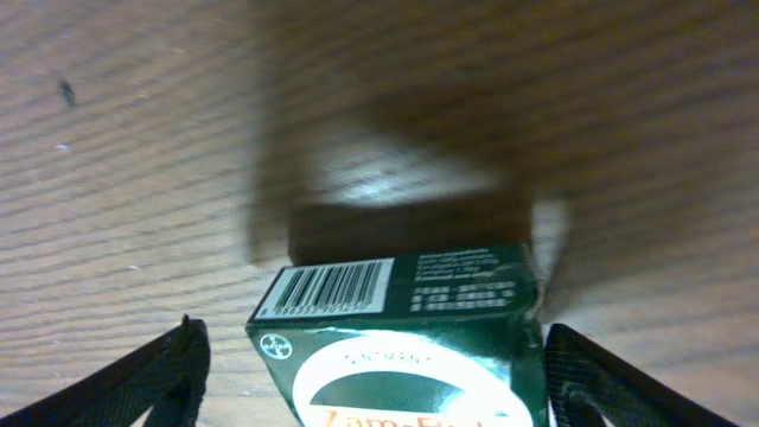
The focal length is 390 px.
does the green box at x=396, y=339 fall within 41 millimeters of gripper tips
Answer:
Yes.
